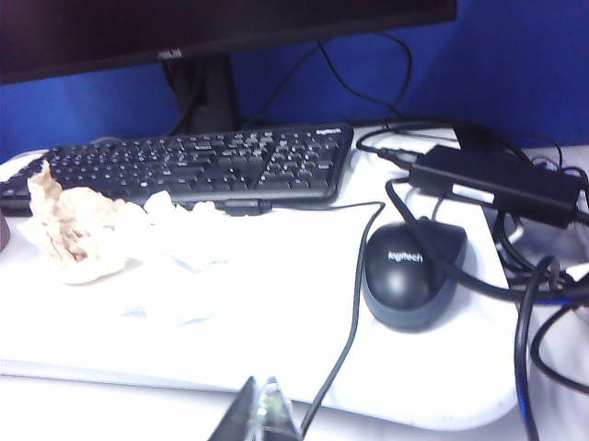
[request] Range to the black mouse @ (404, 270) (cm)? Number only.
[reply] 23.9
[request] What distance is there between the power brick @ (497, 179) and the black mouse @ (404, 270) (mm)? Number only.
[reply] 159
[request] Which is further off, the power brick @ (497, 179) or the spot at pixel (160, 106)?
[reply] spot at pixel (160, 106)
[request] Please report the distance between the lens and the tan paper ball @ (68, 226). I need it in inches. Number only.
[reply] 13.8
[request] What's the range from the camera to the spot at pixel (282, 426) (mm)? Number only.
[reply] 78
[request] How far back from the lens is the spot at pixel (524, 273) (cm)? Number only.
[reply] 33.3
